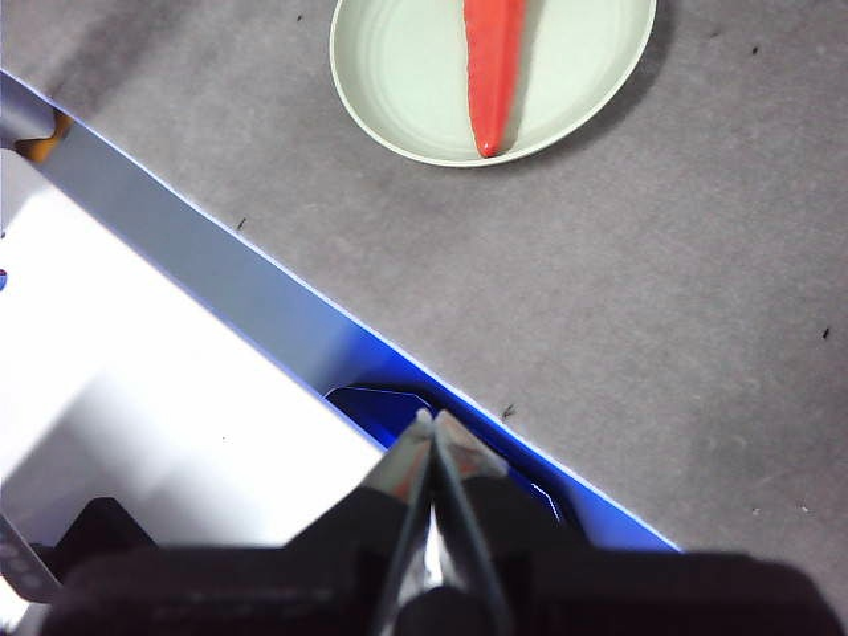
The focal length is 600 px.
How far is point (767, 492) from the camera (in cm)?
28.9
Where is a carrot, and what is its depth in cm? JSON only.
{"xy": [493, 20], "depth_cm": 36.6}
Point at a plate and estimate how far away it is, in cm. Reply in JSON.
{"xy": [399, 56], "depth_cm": 40.1}
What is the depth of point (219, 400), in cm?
37.2
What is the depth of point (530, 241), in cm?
34.9
